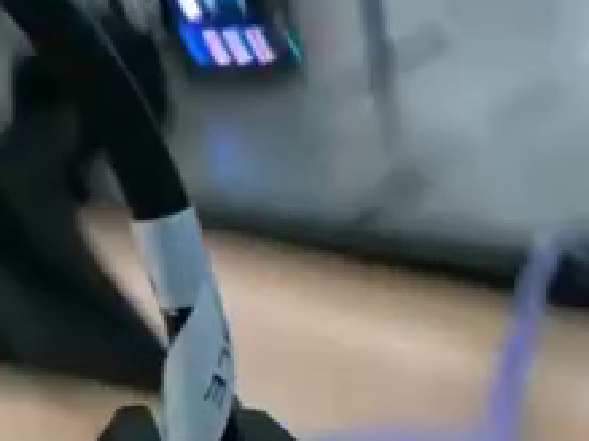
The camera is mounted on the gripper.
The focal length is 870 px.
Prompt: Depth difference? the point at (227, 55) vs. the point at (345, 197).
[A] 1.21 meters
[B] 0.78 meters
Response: [A] 1.21 meters

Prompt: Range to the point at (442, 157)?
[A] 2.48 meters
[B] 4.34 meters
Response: [A] 2.48 meters

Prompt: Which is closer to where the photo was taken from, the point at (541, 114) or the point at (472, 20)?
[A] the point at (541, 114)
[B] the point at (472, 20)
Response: [A] the point at (541, 114)

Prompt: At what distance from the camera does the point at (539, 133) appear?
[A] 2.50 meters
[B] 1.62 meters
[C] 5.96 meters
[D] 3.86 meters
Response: [A] 2.50 meters

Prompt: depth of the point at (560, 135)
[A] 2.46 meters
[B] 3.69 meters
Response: [A] 2.46 meters

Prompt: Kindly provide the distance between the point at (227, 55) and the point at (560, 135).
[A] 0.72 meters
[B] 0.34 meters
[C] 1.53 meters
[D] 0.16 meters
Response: [C] 1.53 meters

